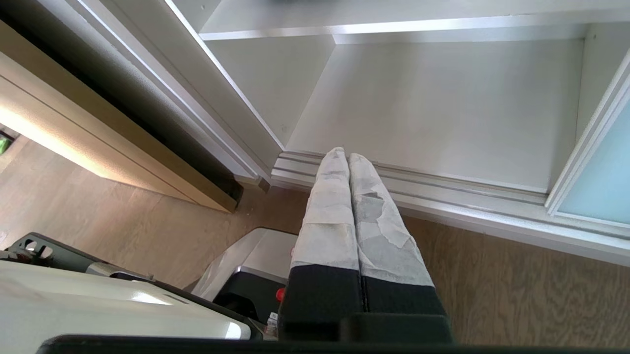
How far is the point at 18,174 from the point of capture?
5.906ft

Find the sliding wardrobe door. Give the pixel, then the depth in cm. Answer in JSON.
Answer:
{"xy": [595, 181], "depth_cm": 53.3}

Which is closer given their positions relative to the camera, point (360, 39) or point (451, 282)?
point (451, 282)

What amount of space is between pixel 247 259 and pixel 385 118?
585 millimetres

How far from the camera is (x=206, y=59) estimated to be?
75.2 centimetres

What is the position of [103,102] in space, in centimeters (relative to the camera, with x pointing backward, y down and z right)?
(-69.1, -16.4, -46.2)

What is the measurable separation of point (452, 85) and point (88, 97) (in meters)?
0.94

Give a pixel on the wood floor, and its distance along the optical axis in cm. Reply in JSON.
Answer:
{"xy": [516, 295], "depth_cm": 73.3}

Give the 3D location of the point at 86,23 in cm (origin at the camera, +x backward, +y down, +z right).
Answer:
(-58.3, -28.4, -42.0)

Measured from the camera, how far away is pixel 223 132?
2.775 feet

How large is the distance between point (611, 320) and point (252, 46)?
102.4cm

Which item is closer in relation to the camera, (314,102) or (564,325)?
(564,325)

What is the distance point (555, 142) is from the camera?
2.549ft

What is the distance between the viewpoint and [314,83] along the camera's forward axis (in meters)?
1.13

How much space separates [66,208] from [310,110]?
128.9cm

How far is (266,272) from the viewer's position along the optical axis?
690mm

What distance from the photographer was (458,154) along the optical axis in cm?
85.4

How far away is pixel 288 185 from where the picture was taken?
41.59 inches

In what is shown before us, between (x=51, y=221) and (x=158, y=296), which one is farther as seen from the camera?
(x=51, y=221)
